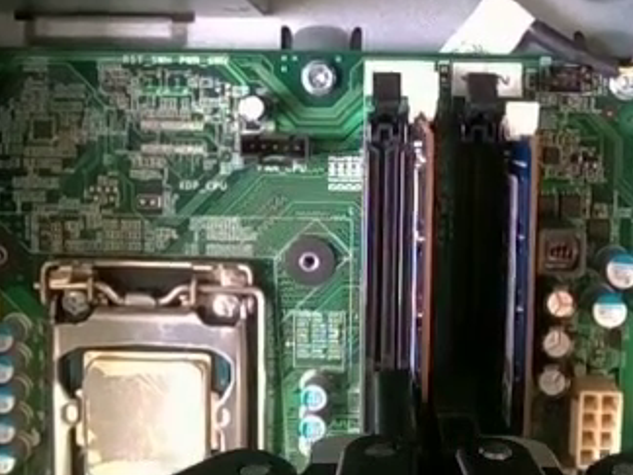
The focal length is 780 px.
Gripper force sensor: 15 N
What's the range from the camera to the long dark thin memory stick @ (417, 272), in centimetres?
16 cm.
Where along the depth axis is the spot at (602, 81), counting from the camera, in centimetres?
18 cm.
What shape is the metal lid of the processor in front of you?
It's roughly square with a flat top.
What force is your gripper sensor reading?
My gripper force sensor reads 15 N.
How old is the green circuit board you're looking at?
Can't tell from the photo.
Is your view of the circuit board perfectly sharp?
No, it's a bit blurry.
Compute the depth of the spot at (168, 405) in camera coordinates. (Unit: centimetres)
19 cm.
